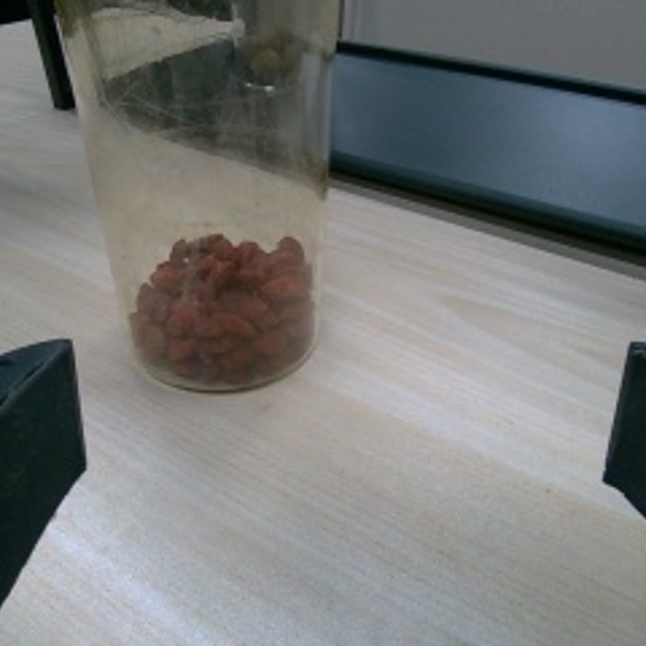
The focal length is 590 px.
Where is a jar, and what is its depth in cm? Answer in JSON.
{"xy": [200, 74], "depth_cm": 12.7}
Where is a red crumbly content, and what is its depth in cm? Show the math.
Pixel: (222, 321)
Opposite edges: (138, 309), (313, 309)
Apparent size = 313 - 138 = 175 px
Actual size ≈ 5.2 cm
Depth = focal length × actual size / apparent size = 590 × 5.2 / 175 = 17.5 cm
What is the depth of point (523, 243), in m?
0.250
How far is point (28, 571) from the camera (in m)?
0.134
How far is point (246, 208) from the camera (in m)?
0.147
